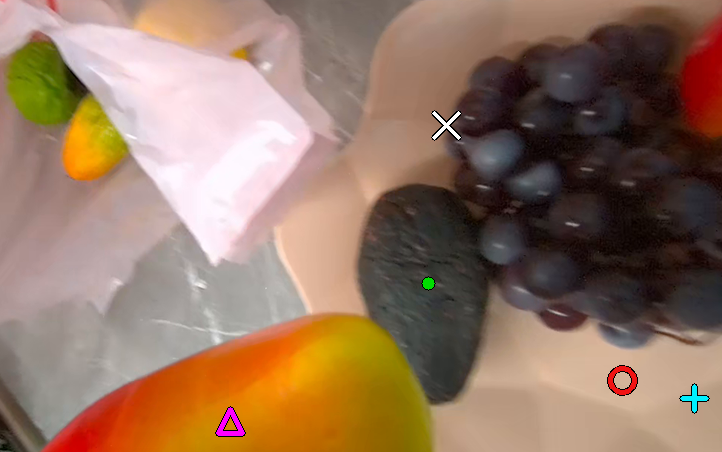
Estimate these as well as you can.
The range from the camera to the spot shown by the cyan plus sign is twenty-three centimetres.
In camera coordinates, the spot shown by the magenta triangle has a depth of seven centimetres.
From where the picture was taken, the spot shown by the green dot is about twenty-two centimetres away.
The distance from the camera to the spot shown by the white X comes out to twenty-six centimetres.
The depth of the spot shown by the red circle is twenty-four centimetres.
